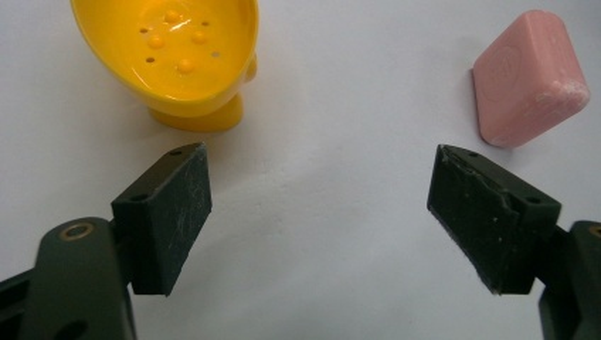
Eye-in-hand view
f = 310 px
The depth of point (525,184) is 7.7 cm.
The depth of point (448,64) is 23.4 cm.
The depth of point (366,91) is 20.3 cm.
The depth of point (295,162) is 16.7 cm.
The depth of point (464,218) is 8.7 cm.
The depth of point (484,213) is 8.0 cm.
